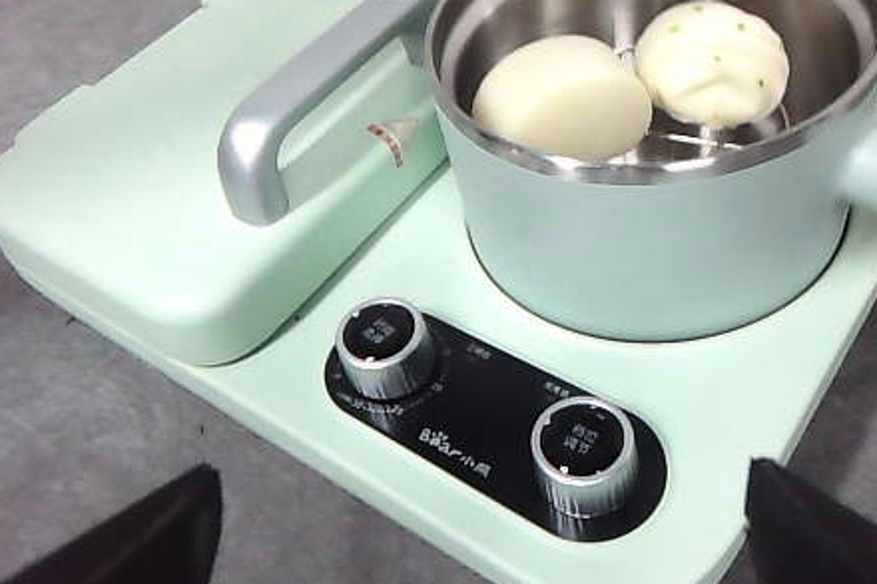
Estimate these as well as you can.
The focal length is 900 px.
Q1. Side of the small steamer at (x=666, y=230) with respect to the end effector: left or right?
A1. right

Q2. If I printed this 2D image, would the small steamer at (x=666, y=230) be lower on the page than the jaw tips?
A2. No

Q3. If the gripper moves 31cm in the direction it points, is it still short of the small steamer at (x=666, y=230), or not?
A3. No

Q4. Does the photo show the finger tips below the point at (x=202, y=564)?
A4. No

